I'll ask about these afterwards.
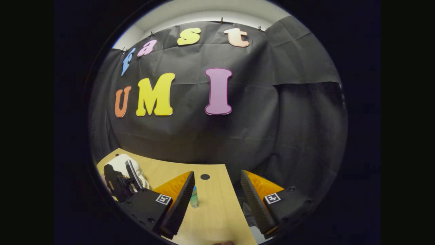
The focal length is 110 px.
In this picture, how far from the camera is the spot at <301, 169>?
21.6 inches.

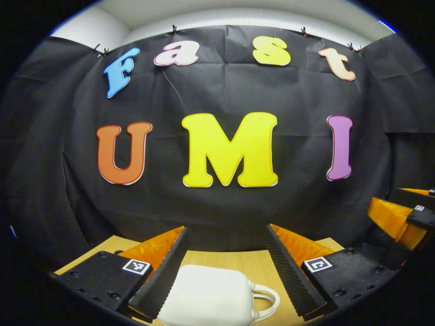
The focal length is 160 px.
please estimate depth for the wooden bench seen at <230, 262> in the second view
19.6 inches.

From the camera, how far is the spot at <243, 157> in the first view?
29.9 inches.

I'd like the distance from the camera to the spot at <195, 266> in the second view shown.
18.2 inches.

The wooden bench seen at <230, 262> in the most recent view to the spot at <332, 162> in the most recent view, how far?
24.2 inches.

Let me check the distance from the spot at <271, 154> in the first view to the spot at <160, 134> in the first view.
35.1 inches.

